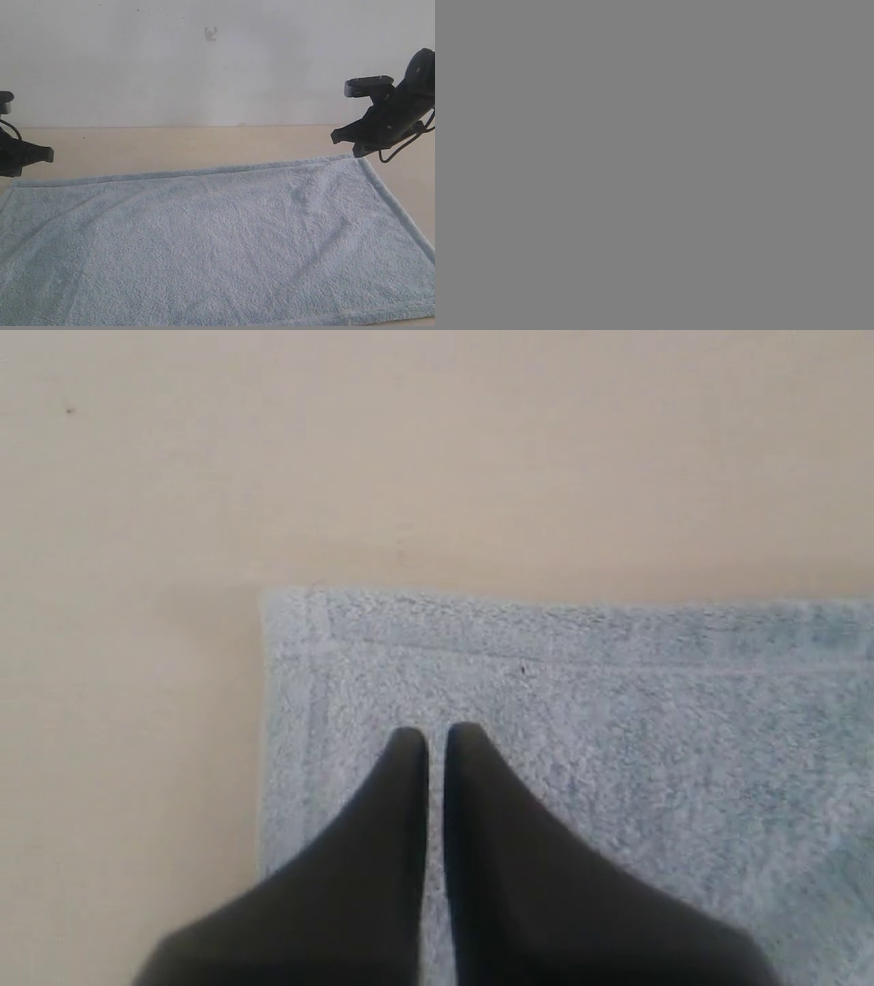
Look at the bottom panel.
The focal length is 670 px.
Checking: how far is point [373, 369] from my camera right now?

23.6 centimetres

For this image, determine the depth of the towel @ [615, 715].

19.2 centimetres

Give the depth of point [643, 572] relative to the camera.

20.4 centimetres

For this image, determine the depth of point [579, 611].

19.9 centimetres

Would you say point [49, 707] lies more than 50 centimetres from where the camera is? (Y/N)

N

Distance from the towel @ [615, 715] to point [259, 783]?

10.6 centimetres

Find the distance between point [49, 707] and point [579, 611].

16.8 centimetres

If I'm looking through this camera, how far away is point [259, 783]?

20.0 centimetres

